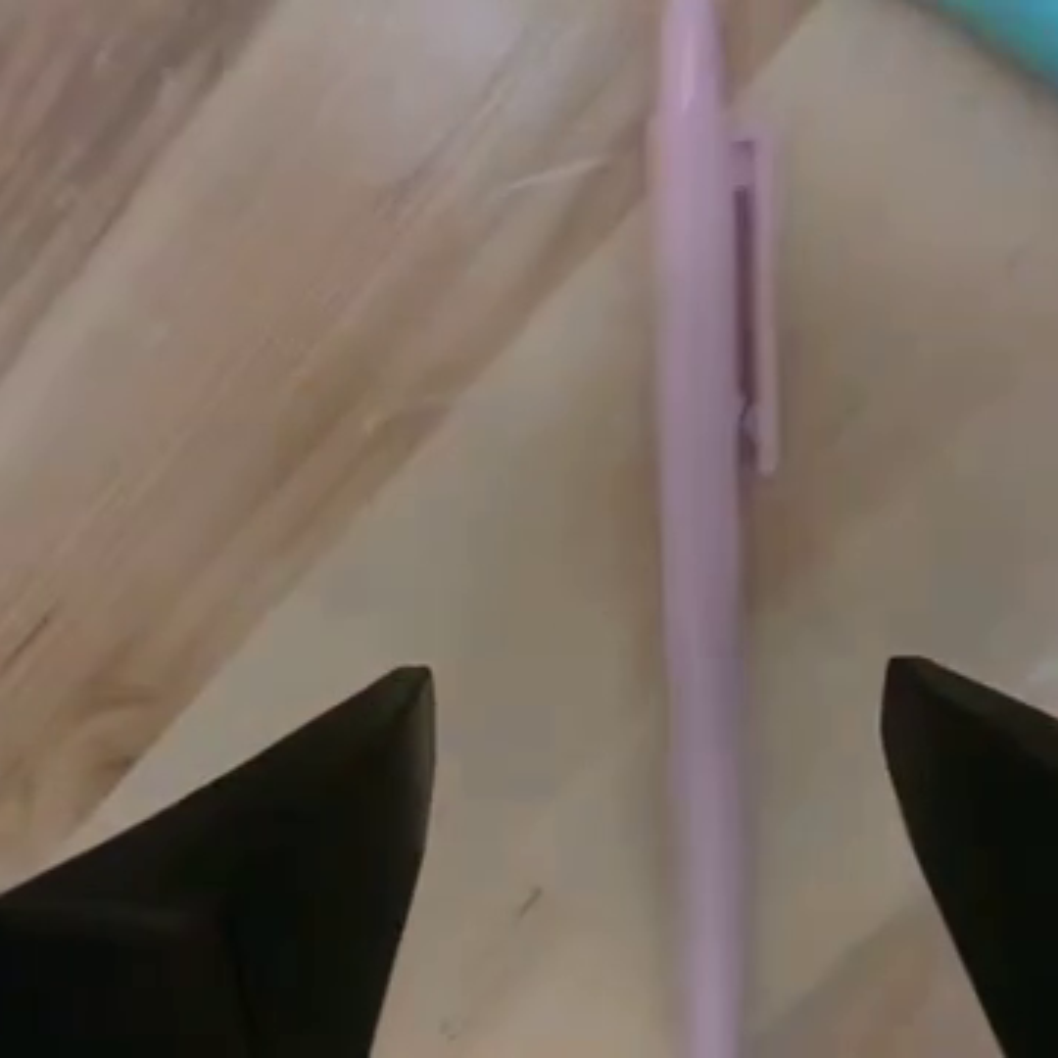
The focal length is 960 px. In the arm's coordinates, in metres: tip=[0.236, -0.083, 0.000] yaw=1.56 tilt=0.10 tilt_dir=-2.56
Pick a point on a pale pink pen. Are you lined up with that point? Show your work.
Pale pink pen: at (697, 439)
Where the gripper would land: (650, 666)
Gap right in the image ≈ 0.005 m
Gap up in the image ≈ 0.029 m
Image right, in the arm's axes = (cos(yaw), sin(yaw)) = (cos(1.56), sin(1.56)) = (0.011, 1.000)
Image up, in the arm's axes = (-sin(yaw), cos(yaw)) = (-1.000, 0.011)
Move = gap right * image right + gap up * image up = 0.005 * (0.011, 1.000) + 0.029 * (-1.000, 0.011) = (-0.029, 0.005) m
Target = tip + move = (0.236, -0.083) + (-0.029, 0.005) = (0.207, -0.078) m
Length of the move = sqrt((-0.029)^2 + 0.005^2) = 0.029 m
Lined up (within 0.02 m)? 0.029 >= 0.02, so no
